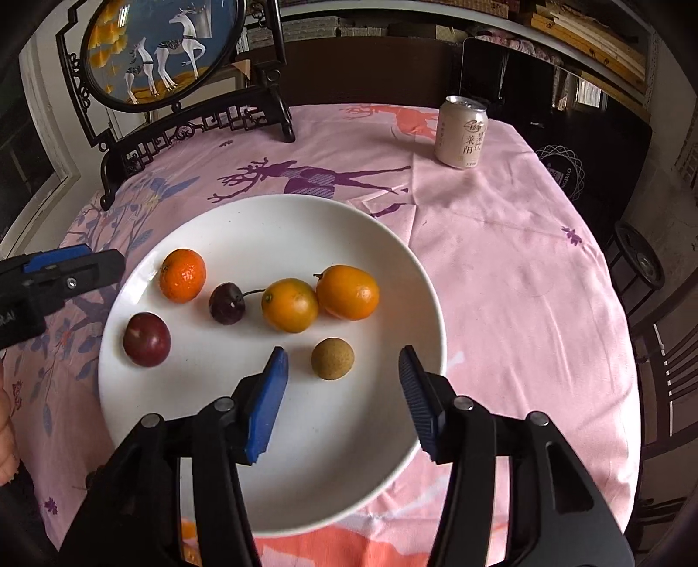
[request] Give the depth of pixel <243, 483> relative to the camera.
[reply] 4.8 inches.
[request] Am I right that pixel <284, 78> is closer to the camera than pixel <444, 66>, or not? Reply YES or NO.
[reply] NO.
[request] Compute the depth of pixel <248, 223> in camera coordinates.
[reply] Maybe 8.9 inches.
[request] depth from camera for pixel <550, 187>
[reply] 10.7 inches from the camera.
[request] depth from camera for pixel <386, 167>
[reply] The camera is 11.9 inches from pixel <386, 167>.
